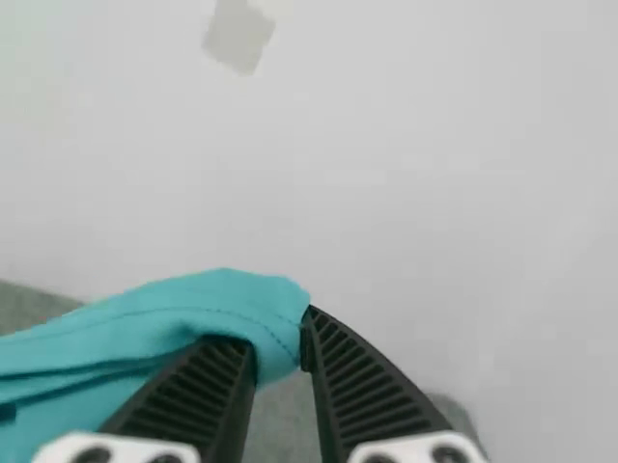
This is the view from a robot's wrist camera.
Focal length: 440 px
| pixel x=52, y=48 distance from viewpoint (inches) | 16.4 |
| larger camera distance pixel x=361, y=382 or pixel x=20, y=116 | pixel x=20, y=116 |
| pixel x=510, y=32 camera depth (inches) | 18.0 |
